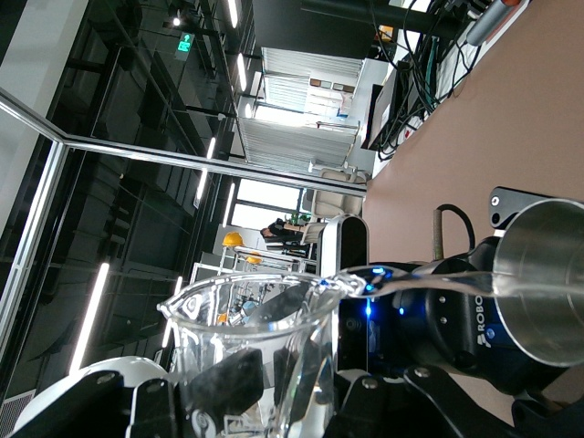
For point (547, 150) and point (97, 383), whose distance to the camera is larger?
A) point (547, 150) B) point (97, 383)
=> A) point (547, 150)
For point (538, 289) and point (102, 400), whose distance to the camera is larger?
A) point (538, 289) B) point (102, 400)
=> A) point (538, 289)
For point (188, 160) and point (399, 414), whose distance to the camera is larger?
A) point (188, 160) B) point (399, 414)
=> A) point (188, 160)
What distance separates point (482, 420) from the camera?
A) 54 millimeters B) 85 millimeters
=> B) 85 millimeters
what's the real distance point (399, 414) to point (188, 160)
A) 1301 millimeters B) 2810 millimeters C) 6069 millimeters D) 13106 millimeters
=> A) 1301 millimeters
